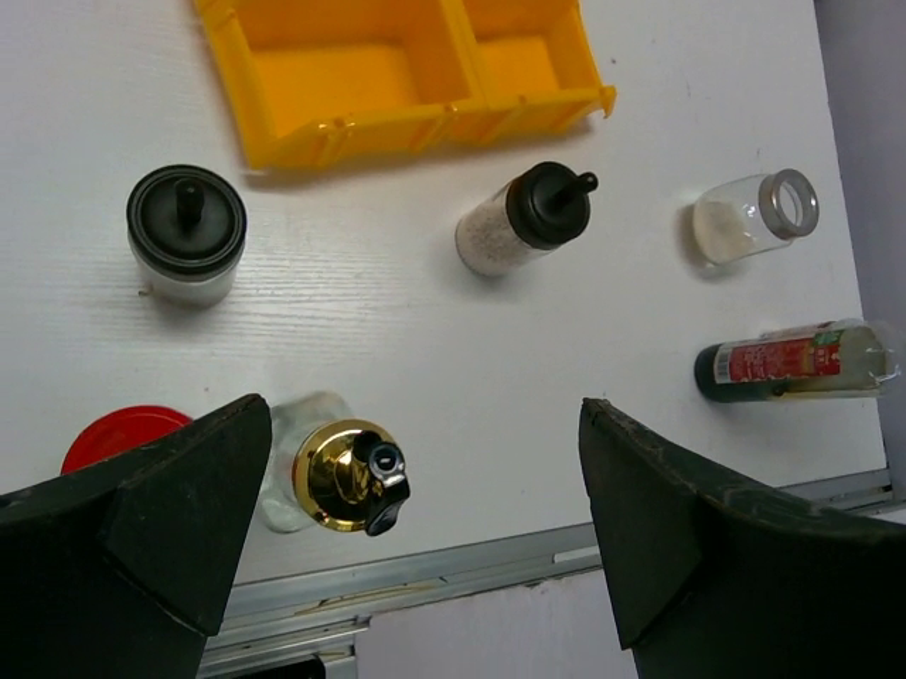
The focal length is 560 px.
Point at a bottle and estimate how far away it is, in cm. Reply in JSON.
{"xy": [841, 360], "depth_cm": 46.0}
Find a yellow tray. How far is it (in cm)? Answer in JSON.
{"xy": [331, 81], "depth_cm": 46.1}
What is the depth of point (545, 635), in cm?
47.3
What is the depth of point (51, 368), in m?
0.358
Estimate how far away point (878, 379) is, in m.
0.452
